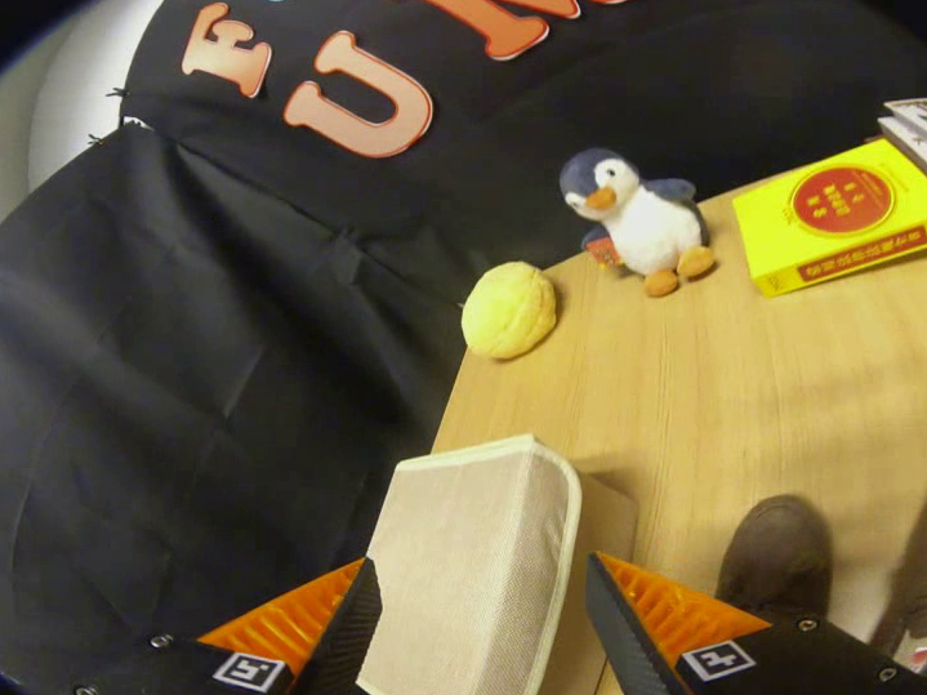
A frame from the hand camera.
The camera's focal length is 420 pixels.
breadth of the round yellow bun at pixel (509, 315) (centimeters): 14
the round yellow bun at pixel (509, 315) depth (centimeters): 62
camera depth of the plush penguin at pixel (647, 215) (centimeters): 46
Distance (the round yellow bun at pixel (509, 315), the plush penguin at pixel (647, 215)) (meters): 0.26
